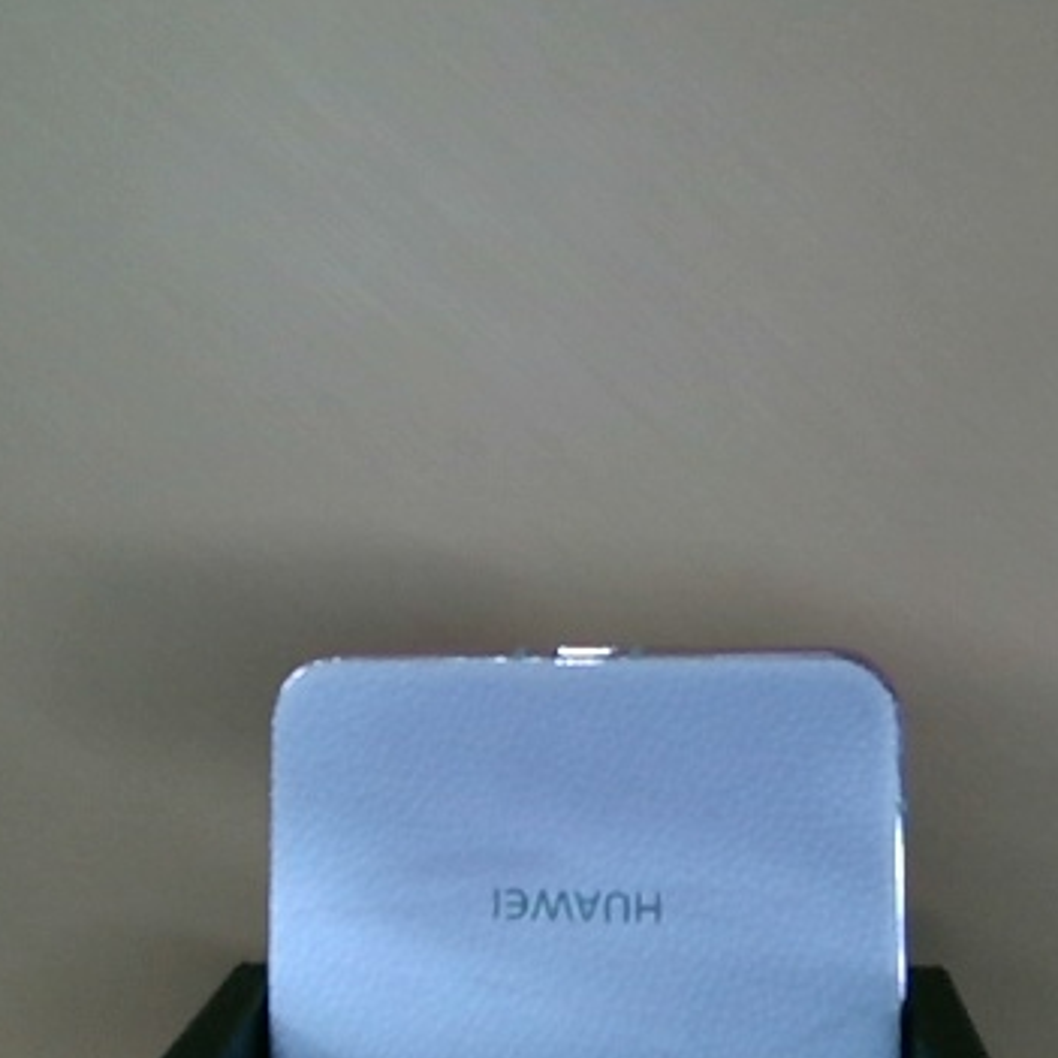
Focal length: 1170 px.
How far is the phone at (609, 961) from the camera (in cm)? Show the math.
Real size ≈ 7.1 cm
Opposite edges: (269, 961), (902, 961)
Size in pixels = 902 − 269 = 633 px
Distance = focal length × real size / size in pixels = 1170 × 7.1 / 633 = 13.1 cm
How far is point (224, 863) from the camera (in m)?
0.201
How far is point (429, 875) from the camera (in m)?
0.130
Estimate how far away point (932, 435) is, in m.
0.200
